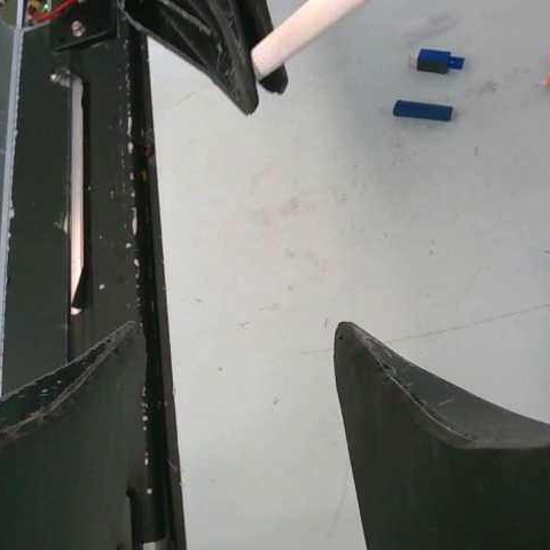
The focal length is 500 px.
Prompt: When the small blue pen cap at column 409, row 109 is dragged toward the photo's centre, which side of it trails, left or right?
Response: Right

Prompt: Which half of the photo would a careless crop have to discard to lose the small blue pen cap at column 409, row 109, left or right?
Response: Right

